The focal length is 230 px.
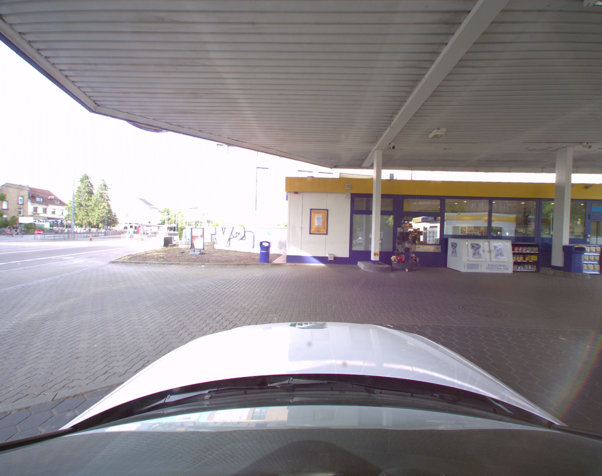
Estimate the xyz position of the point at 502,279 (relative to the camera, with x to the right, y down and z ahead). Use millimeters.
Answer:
(6257, 1351, 7128)

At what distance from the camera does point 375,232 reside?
27.4 feet

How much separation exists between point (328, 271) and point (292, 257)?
2002 mm

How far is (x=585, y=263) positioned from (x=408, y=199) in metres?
6.84

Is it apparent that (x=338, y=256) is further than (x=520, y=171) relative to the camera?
No

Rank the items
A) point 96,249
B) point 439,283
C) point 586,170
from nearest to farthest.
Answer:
point 439,283 → point 586,170 → point 96,249

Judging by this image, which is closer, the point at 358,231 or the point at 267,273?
the point at 267,273

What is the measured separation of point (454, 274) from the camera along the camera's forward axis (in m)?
7.81

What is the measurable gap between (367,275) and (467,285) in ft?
8.98

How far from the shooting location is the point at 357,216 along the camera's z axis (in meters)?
9.37

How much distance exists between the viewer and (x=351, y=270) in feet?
26.2

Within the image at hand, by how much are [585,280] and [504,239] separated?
93.3 inches

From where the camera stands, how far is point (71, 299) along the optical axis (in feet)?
17.7

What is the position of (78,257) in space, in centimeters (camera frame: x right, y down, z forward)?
(-1395, 129, 1384)

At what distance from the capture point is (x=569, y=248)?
7.83 metres

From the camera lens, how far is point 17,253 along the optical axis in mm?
14216

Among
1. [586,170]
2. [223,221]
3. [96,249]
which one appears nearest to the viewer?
[586,170]

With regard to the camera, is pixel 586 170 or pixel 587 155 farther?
pixel 586 170

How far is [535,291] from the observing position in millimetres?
6012

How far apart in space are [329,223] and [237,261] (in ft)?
14.5

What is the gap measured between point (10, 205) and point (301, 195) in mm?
90196

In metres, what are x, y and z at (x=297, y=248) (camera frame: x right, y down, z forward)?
(-0.33, 0.47, 9.39)

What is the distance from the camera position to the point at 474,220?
44.7 feet
